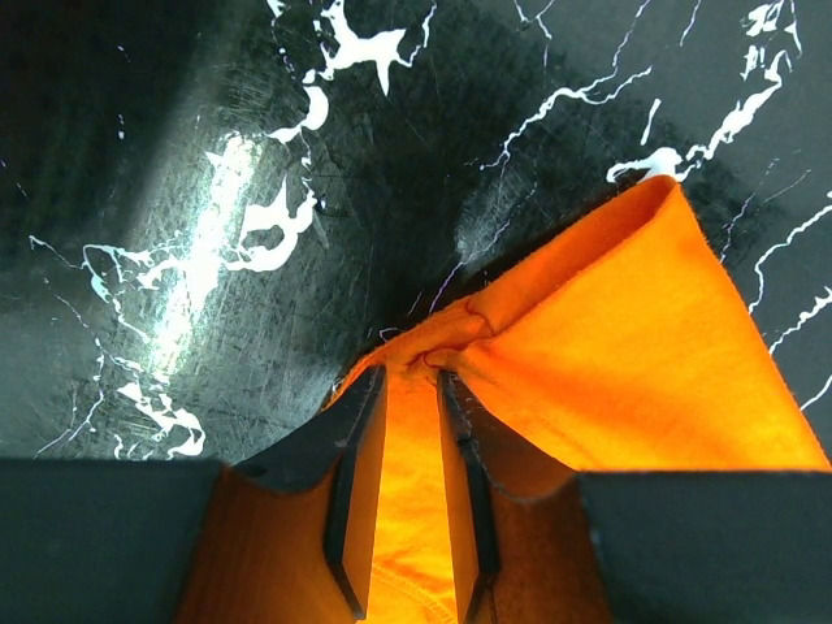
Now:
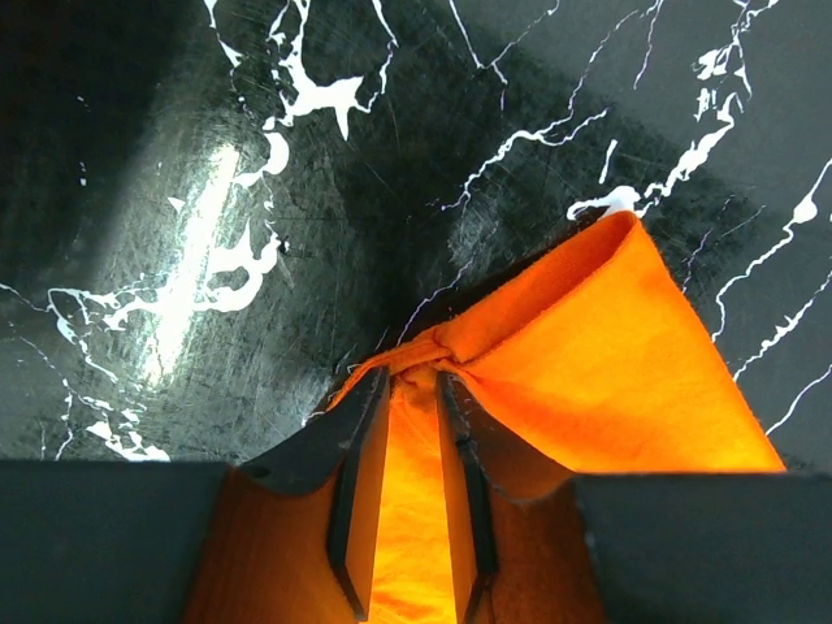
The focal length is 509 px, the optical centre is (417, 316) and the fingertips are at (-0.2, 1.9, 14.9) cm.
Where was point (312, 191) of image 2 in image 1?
[350, 148]
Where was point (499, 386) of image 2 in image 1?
[533, 357]
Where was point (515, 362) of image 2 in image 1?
[550, 327]
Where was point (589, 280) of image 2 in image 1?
[629, 242]
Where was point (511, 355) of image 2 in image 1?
[546, 319]
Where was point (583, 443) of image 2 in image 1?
[617, 420]
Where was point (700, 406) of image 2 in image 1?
[733, 379]
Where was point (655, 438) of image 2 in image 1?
[688, 414]
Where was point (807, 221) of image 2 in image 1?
out of view
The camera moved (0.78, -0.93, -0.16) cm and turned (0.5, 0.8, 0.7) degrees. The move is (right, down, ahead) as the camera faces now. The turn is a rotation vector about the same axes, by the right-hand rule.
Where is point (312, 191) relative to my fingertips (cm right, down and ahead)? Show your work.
Same point in image 1: (350, 148)
Lens distortion: small
Corrected for the turn = (350, 148) rotated by (-0.5, -0.8, -0.7) degrees = (341, 153)
Parallax in y = 153 - 191 = -38 px
Pixels from centre = 153 - 316 = -163 px
Depth = (focal length * move down - pixels from centre * move ahead) / parallax = (509 * (-0.93) - (-163) * (-0.16)) / (-38) = (-473.37 - 26.08) / (-38) = -499.45 / (-38) = 13.1 cm
Right of the camera = (x - centre x) * depth / focal length = (312 - 417) * 13.1 / 509 = -2.7 cm
Down from the camera = (y - centre y) * depth / focal length = (191 - 316) * 13.1 / 509 = -3.2 cm
From the fingertips = (right, down, depth) - fingertips = (-2.7, -3.2, 13.1) - (-0.2, 1.9, 14.9) = (-2.5, -5.1, -1.8) cm
Between the fingers? no
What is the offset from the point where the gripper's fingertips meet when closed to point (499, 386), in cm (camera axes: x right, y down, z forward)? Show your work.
Same point in image 1: (533, 357)
Lens distortion: small
Corrected for the turn = (533, 357) rotated by (-0.5, -0.8, -0.7) degrees = (526, 360)
Parallax in x = 526 - 499 = 27 px
Pixels from centre = 526 - 417 = 109 px
Depth = (focal length * move right - pixels from centre * move ahead) / parallax = (509 * 0.78 - 109 * (-0.16)) / 27 = (397.02 - (-17.44)) / 27 = 414.46 / 27 = 15.4 cm
Right of the camera = (x - centre x) * depth / focal length = (499 - 417) * 15.4 / 509 = 2.5 cm
Down from the camera = (y - centre y) * depth / focal length = (386 - 316) * 15.4 / 509 = 2.1 cm
From the fingertips = (right, down, depth) - fingertips = (2.5, 2.1, 15.4) - (-0.2, 1.9, 14.9) = (2.7, 0.2, 0.5) cm
Between the fingers? maybe
